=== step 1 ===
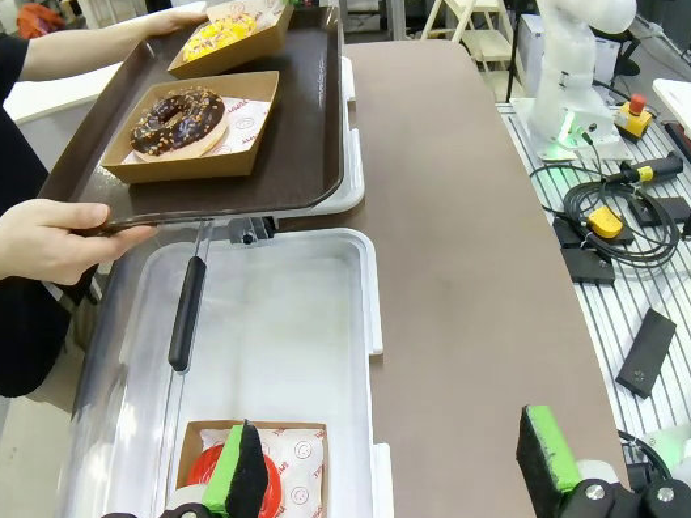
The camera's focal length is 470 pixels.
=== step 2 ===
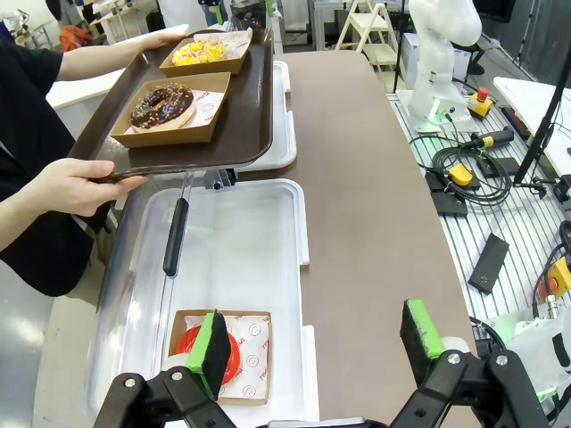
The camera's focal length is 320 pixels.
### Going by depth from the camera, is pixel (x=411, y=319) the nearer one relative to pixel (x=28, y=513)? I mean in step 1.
Yes.

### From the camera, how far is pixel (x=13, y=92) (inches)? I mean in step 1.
The camera is 48.5 in from pixel (x=13, y=92).

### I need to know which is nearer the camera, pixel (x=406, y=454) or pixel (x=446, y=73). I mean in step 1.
pixel (x=406, y=454)

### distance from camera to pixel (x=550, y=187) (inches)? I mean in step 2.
It's 28.8 in away.

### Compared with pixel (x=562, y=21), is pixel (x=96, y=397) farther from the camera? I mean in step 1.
No.

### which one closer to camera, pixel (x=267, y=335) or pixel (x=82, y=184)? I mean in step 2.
I'd say pixel (x=82, y=184).

